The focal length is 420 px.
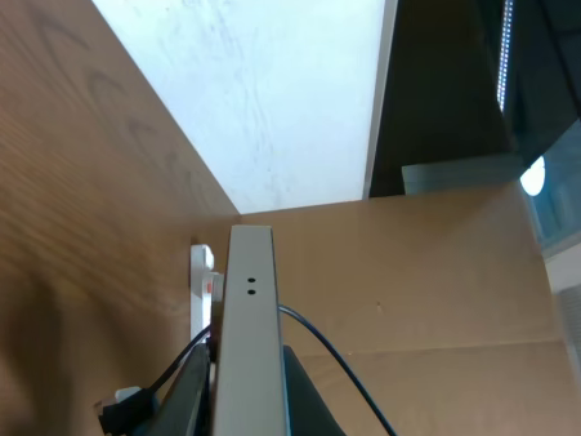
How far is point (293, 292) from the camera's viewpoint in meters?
1.095

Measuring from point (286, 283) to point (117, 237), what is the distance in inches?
25.91

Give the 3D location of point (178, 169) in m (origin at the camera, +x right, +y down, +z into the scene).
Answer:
(-0.204, -0.088, 0.746)

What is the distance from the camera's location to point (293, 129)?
2.685ft

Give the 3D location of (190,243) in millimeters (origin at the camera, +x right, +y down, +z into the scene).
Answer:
(-187, 46, 765)

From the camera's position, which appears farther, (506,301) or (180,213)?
(506,301)

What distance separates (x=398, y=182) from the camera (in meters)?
1.134

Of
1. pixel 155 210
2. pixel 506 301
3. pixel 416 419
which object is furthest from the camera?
pixel 506 301

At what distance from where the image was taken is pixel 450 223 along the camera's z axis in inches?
43.75

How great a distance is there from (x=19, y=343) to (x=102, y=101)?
298 mm

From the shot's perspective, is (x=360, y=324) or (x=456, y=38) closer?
(x=456, y=38)

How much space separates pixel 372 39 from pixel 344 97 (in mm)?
139

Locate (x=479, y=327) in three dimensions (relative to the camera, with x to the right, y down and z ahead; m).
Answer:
(0.435, 0.252, 1.003)

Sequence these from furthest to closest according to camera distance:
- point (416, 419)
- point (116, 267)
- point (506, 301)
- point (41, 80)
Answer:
point (506, 301) → point (416, 419) → point (116, 267) → point (41, 80)

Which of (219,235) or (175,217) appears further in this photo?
(219,235)

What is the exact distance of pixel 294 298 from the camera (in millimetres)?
1088

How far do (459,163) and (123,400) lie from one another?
101.9cm

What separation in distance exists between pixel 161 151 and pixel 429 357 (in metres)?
0.755

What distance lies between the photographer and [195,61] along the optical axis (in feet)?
2.002

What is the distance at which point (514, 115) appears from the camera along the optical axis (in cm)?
91.7

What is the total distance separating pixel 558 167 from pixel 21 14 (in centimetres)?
344.7

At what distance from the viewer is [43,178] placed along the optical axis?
1.202 feet

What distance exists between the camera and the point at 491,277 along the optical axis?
104.3 cm
